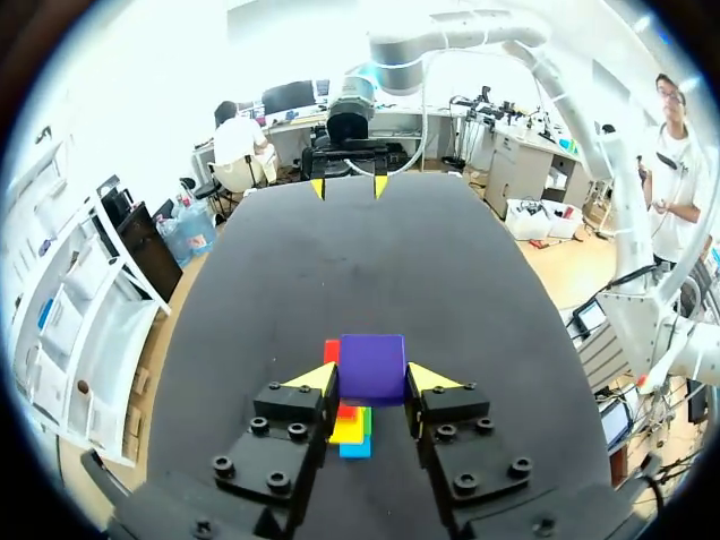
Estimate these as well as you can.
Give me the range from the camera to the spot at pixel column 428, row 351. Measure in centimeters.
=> 29.1 centimeters
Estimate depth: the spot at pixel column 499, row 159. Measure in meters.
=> 1.617 meters
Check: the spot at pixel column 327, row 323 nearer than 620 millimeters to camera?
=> yes
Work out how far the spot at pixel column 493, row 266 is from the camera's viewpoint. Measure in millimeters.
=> 391 millimeters
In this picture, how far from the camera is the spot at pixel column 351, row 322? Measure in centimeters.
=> 33.3 centimeters
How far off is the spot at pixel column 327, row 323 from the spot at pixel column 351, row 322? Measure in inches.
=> 1.4 inches
